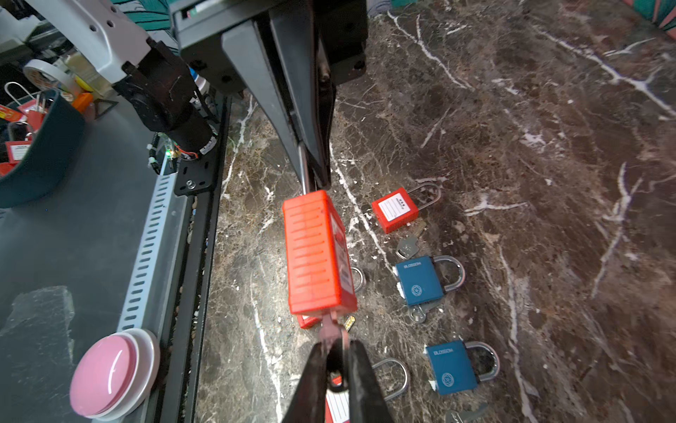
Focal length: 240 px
Would it be wrong to say the padlock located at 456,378 is in the right half of the picture?
Answer: no
After a vertical flip of this frame, where would the padlock appear: right or left?
Answer: right
In a NumPy image array indexed as img[row, col] with row 0 at the top, is the row index of the padlock larger than that of the thin metal key located at 407,247?
Answer: yes
